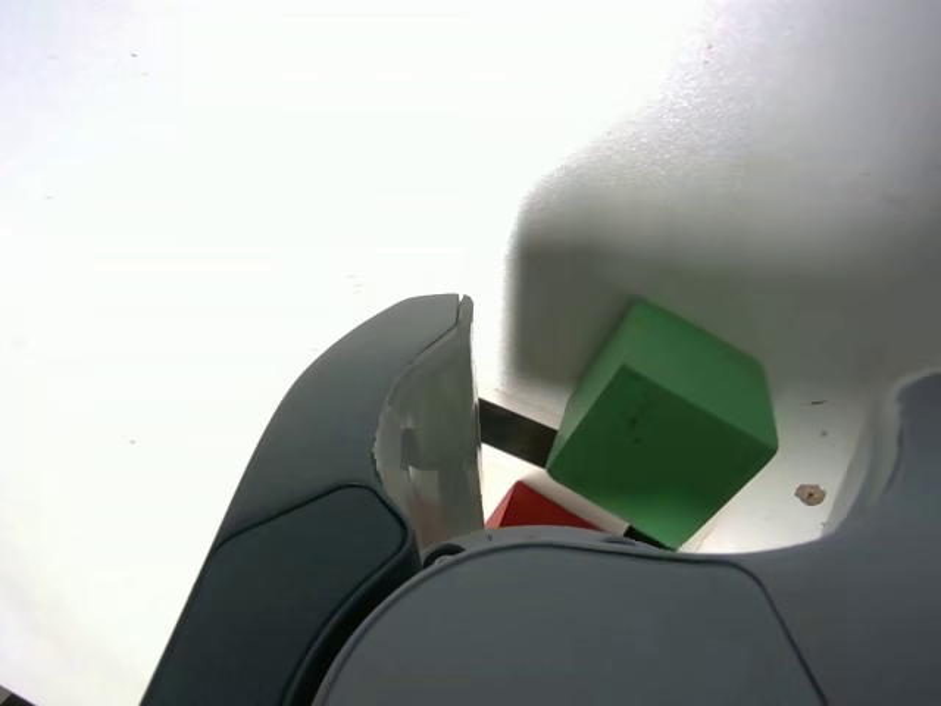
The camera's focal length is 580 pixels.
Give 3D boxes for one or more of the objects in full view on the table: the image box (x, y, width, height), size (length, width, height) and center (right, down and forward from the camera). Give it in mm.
green cube: [548, 300, 230, 247], [41, 39, 41], [49, 15, 152] mm

